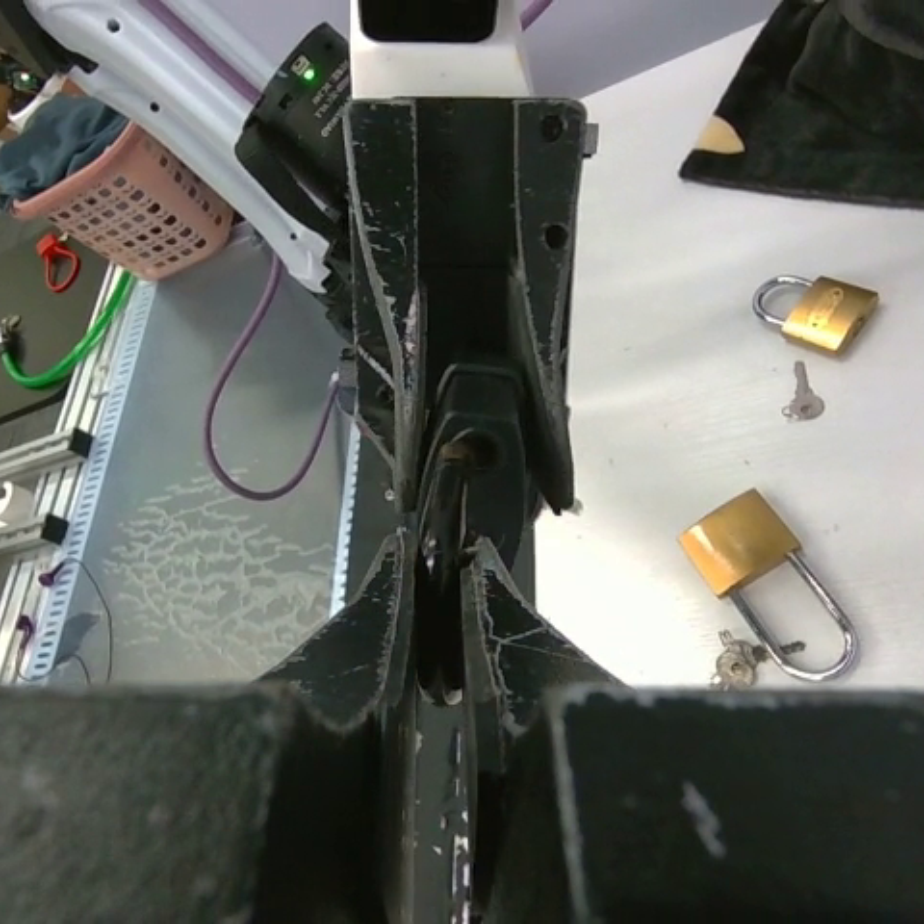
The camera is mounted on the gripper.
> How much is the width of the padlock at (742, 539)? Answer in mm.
46
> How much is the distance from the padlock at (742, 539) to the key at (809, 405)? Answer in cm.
10.4
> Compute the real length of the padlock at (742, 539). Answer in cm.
11.1
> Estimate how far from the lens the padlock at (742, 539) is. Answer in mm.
444
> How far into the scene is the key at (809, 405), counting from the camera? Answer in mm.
475
